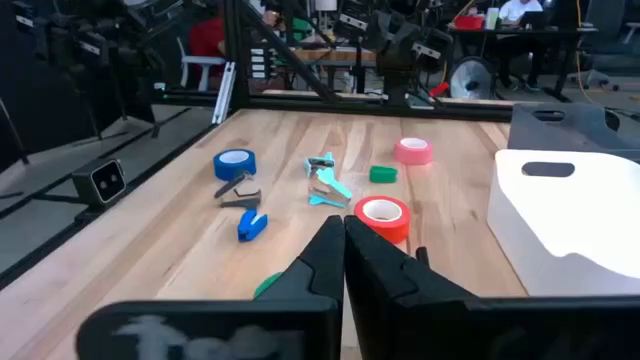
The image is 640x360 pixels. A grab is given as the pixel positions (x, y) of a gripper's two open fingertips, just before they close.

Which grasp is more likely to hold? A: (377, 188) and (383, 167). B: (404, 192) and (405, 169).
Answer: A

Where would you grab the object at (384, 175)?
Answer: [[366, 168], [401, 186]]

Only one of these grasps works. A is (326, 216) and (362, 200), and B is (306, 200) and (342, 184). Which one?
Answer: B

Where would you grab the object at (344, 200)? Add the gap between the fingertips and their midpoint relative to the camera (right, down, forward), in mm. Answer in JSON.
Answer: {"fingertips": [[311, 204], [345, 184]], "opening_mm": 67, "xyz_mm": [14, 17, 417]}

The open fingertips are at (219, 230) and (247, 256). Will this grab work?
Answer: No

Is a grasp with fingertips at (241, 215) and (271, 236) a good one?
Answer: Yes

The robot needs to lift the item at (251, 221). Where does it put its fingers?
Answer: [[232, 225], [269, 233]]

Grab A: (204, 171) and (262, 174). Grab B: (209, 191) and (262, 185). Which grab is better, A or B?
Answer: A

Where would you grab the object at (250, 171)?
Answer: [[209, 170], [259, 172]]

